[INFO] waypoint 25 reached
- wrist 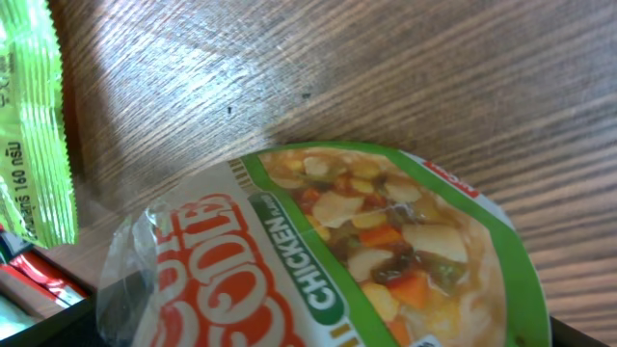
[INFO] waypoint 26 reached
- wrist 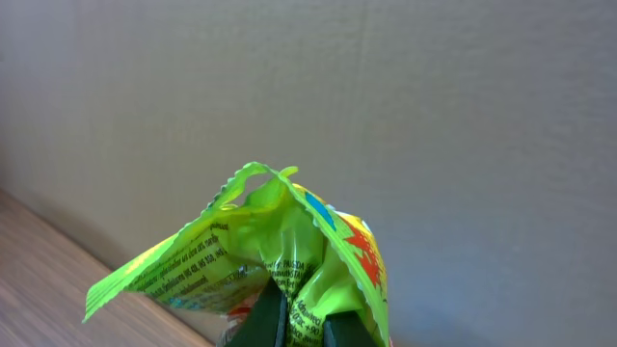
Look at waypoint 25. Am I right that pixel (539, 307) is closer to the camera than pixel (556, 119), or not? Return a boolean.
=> true
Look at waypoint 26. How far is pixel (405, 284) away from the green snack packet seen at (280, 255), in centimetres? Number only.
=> 14.3
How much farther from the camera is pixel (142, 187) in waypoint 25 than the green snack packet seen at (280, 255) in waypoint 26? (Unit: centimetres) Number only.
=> 7.2
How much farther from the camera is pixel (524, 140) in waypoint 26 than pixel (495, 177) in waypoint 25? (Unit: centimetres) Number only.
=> 4.0
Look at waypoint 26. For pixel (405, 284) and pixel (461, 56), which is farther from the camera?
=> pixel (405, 284)
